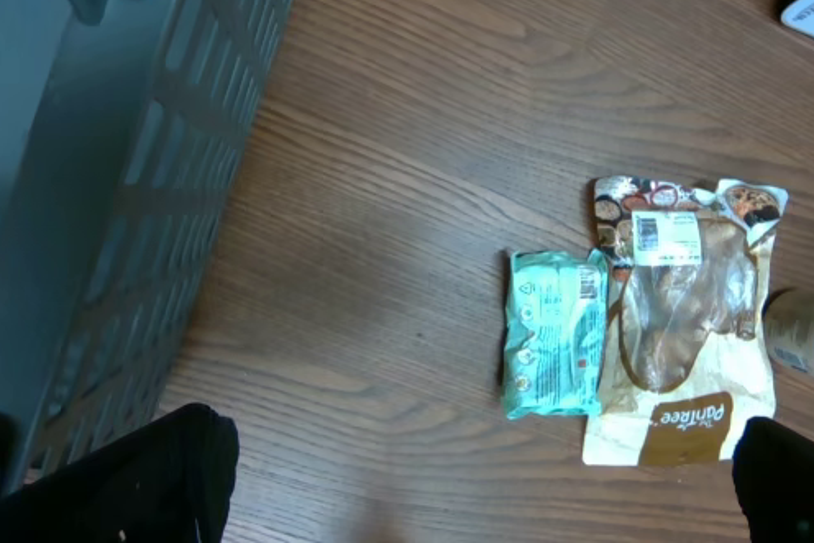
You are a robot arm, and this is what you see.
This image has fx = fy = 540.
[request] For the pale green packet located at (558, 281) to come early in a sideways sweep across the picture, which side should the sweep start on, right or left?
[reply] Right.
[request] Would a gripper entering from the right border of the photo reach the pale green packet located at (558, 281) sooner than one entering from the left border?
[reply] Yes.
